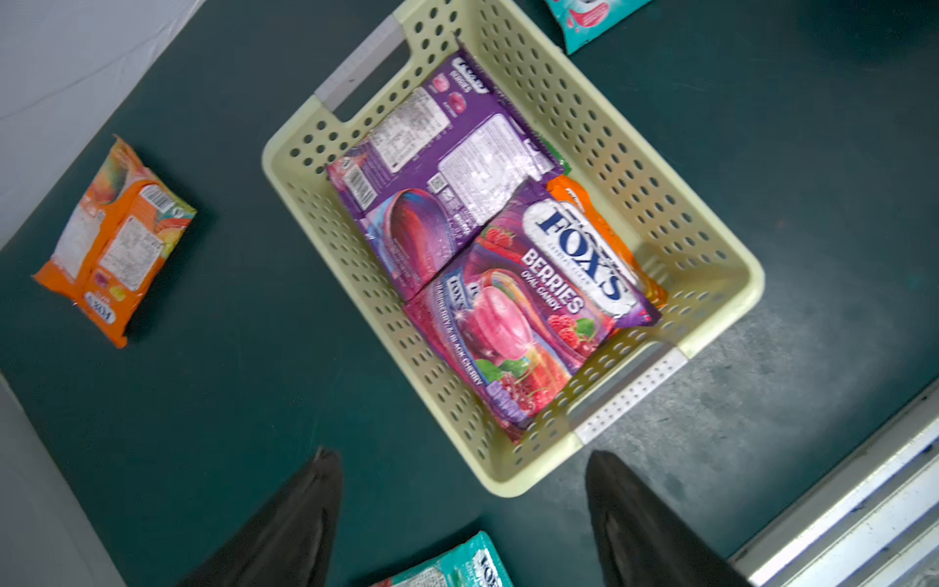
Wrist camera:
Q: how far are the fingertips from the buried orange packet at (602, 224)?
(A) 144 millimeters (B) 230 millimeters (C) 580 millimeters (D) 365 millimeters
(B)
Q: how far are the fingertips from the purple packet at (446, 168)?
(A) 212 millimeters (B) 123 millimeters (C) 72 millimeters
(A)
